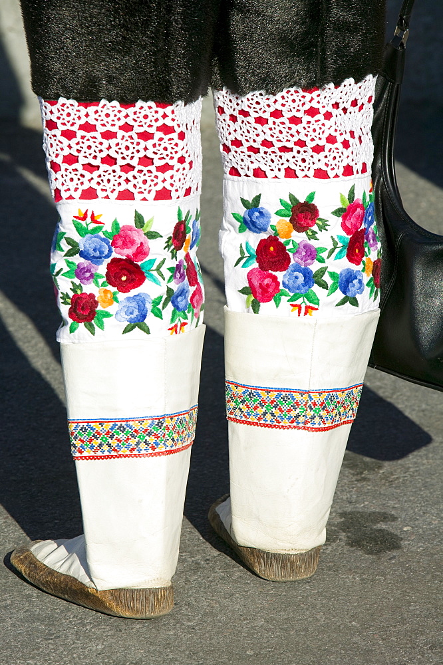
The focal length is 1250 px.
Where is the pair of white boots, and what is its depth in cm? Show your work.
Pixel: (257, 447)
Endpoints: (28, 575), (376, 322)
Span in the image = √((376 − 28)² + (575 − 322)²) = 430 px
Real span ≈ 52.3 cm
Depth = focal length × real span ÷ span in the image = 1250 × 52.3 ÷ 430 = 152.0 cm
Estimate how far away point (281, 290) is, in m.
1.486
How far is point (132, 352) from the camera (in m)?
1.431
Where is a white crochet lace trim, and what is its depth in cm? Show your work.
Pixel: (122, 149)
Endpoints: (43, 146), (200, 153)
Span in the image = √((200 − 43)² + (153 − 146)²) = 157 px
Real span ≈ 17.5 cm
Depth = focal length × real span ÷ span in the image = 1250 × 17.5 ÷ 157 = 139.3 cm
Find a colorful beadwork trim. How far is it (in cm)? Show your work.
Pixel: (291, 406)
Endpoints: (226, 405), (356, 409)
Span in the image = √((356 − 226)² + (409 − 405)²) = 130 px
Real span ≈ 16.0 cm
Depth = focal length × real span ÷ span in the image = 1250 × 16.0 ÷ 130 = 153.8 cm
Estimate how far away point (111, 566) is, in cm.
150.6
